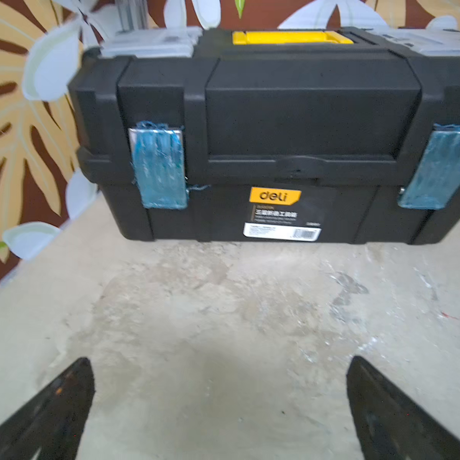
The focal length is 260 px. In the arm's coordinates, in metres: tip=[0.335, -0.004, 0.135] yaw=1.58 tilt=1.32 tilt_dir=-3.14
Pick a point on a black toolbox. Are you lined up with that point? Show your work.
Black toolbox: pixel (295, 139)
Going straight down, the gripper lands at: (220, 451)
Gap right in the image ≈ 0.064 m
Gap up in the image ≈ 0.176 m
Image right, in the arm's axes = (cos(yaw), sin(yaw)) = (cos(1.58), sin(1.58)) = (-0.009, 1.000)
Image up, in the arm's axes = (-sin(yaw), cos(yaw)) = (-1.000, -0.009)
Move = gap right × image right + gap up × image up = 0.064 × (-0.009, 1.000) + 0.176 × (-1.000, -0.009) = (-0.177, 0.062) m
Target = tip + move = (0.335, -0.004) + (-0.177, 0.062) = (0.158, 0.058) m
Length of the move = √((-0.177)² + 0.062²) = 0.188 m
Lined up (within 0.02 m)? 0.188 ≥ 0.02, so no
